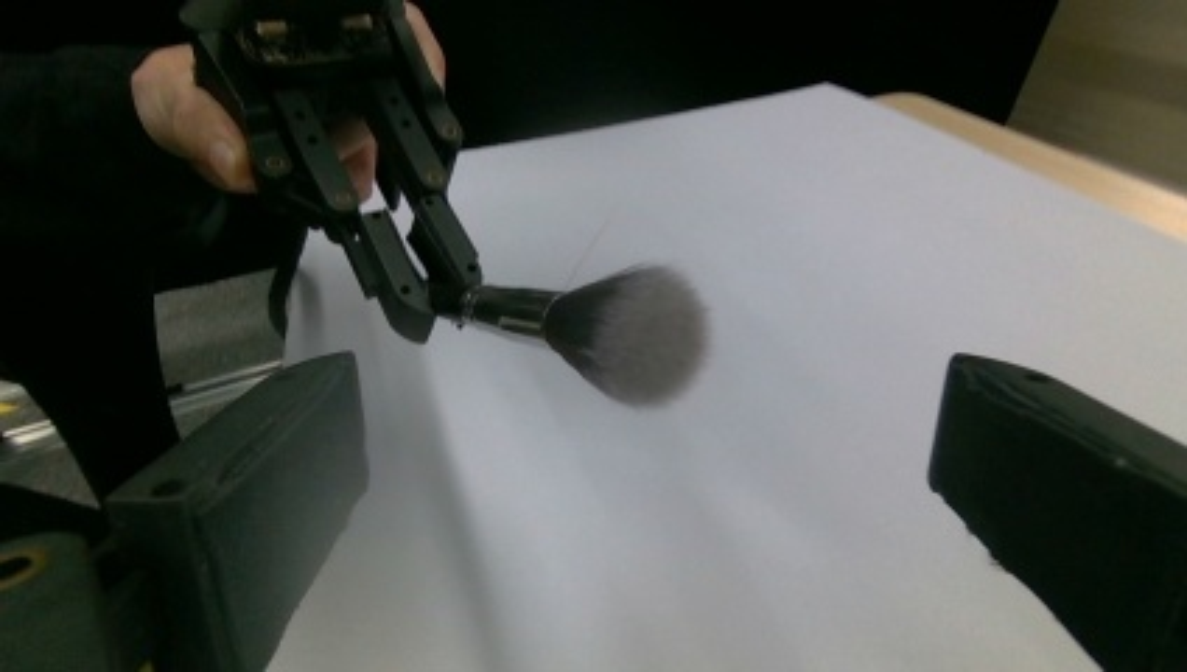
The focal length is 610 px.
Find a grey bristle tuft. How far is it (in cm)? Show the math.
Location: (625, 326)
Endpoints: (585, 378), (684, 279)
Apparent span = sqrt((684 - 585)^2 + (378 - 279)^2) = 140 px
Actual span ≈ 2.5 cm
Distance from the camera = focal length * actual span / apparent span = 610 * 2.5 / 140 = 10.9 cm
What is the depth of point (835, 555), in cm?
21.2
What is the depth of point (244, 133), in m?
0.19
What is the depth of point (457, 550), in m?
0.22
